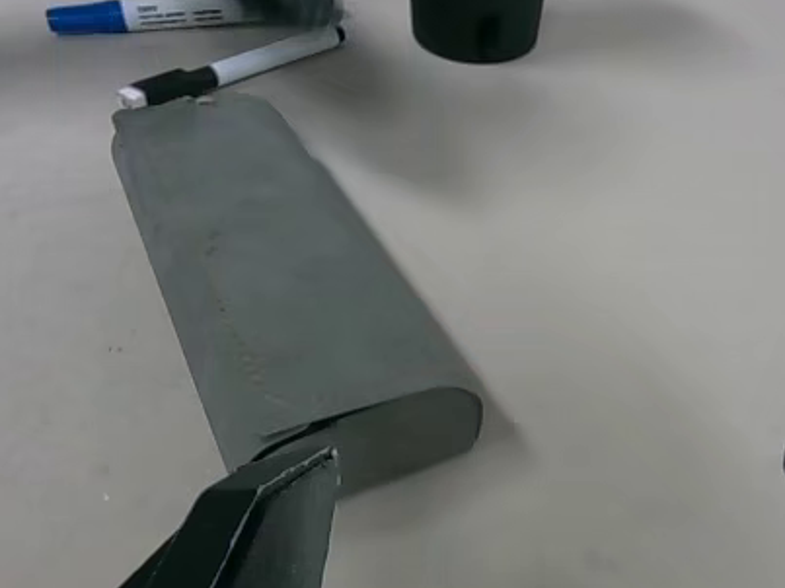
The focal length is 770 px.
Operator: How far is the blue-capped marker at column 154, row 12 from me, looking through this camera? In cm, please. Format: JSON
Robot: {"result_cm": 34.2}
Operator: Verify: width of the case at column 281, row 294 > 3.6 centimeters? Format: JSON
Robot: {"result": true}
